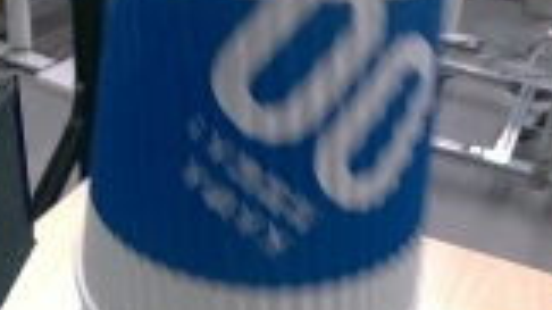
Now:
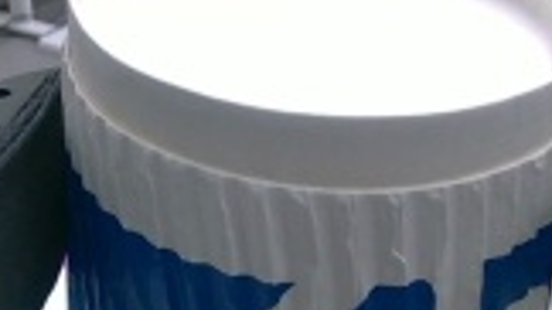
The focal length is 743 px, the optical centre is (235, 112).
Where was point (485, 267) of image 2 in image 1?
on the gripper
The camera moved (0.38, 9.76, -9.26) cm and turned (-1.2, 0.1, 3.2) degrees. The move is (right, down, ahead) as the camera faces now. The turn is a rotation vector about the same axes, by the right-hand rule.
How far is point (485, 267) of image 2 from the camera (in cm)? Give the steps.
Same point in image 1: it moves with the camera, so can't triangulate
Depth ≈ 7.5 cm
